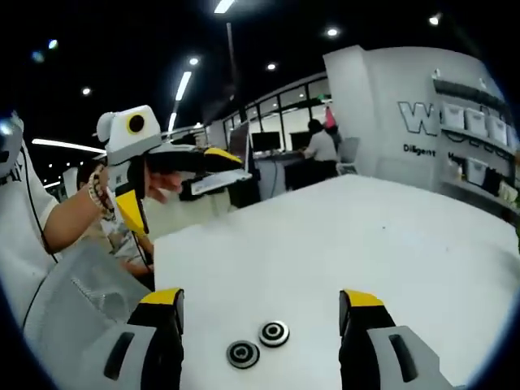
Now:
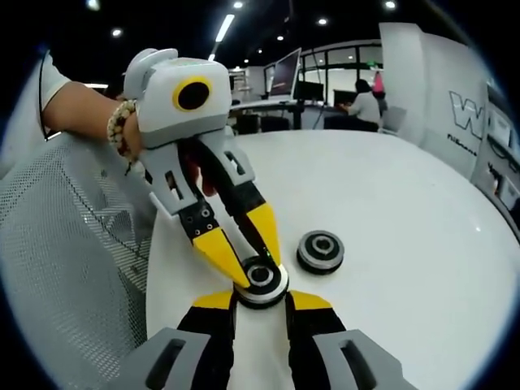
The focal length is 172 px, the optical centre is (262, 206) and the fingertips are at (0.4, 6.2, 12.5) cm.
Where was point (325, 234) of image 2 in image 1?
[274, 322]
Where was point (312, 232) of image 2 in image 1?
[265, 324]
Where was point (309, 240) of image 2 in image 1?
[264, 328]
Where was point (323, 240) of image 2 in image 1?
[273, 328]
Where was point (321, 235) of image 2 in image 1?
[271, 324]
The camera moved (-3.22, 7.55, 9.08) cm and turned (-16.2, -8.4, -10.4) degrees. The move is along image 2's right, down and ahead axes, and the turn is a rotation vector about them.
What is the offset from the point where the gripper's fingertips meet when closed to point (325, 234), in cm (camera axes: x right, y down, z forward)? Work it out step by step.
In image 1: (274, 322)
Lens distortion: too large to triangulate
Depth ≈ 15.1 cm
Right of the camera ≈ 5.9 cm
Down from the camera ≈ 2.6 cm
From the fingertips = (right, down, depth) − fingertips = (5.9, 2.6, 15.1) − (0.4, 6.2, 12.5) = (5.5, -3.6, 2.6) cm
Would the fingertips close on that exact spot? no
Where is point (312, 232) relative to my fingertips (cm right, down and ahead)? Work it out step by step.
In image 1: (265, 324)
Lens distortion: too large to triangulate
Depth ≈ 15.4 cm
Right of the camera ≈ 4.7 cm
Down from the camera ≈ 2.4 cm
From the fingertips = (right, down, depth) − fingertips = (4.7, 2.4, 15.4) − (0.4, 6.2, 12.5) = (4.3, -3.8, 2.9) cm
Would the fingertips close on that exact spot? no
